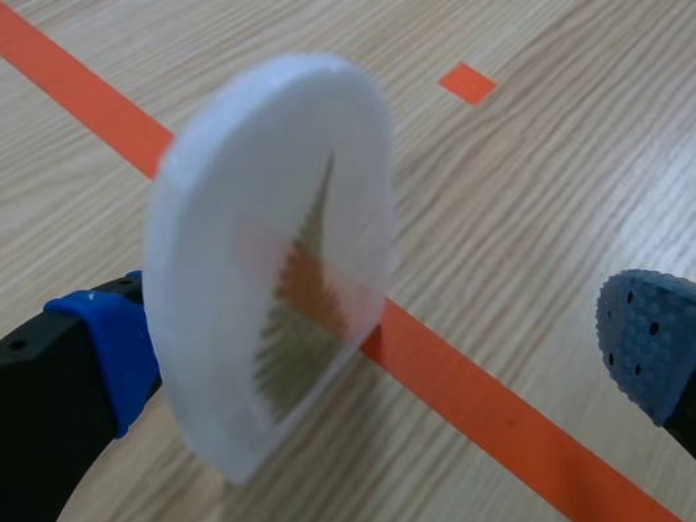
The distance from the camera to point (x=454, y=204) is 18.7 cm.
Of the two, point (x=326, y=20) and point (x=497, y=203), the one nearest the camera is point (x=497, y=203).
The segment joining point (x=497, y=203) and point (x=415, y=407) has a length of 8.3 cm.
Depth-wise, of point (x=435, y=309) and point (x=607, y=84), the nearer is point (x=435, y=309).
The photo places point (x=415, y=407) at a depth of 14.8 cm.
